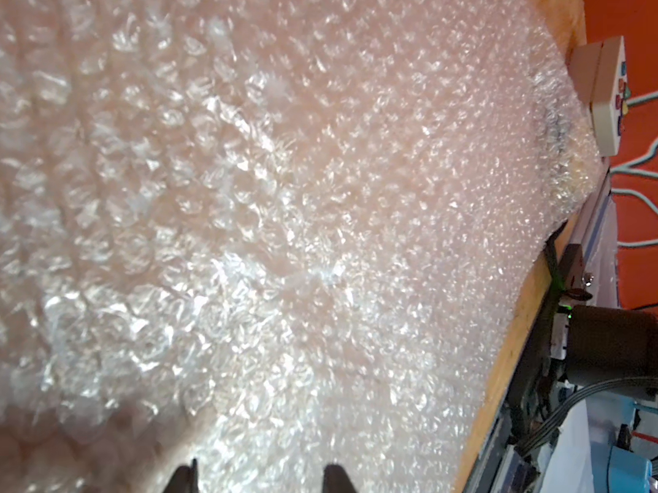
distance from the spot at (81, 289) to the small white button box at (601, 87) (cm)?
Answer:
About 43.0 cm.
The spot at (225, 466) to the spot at (129, 249), how far (cm)?
Answer:
About 6.7 cm.
the camera and the small white button box at (601, 87) less than 90 cm apart?
Answer:
Yes.
The spot at (407, 212) — depth (cm)?
Answer:
About 19.0 cm.
Along the viewing direction, how far away is the spot at (225, 466) (cm)?
Answer:
About 11.6 cm.
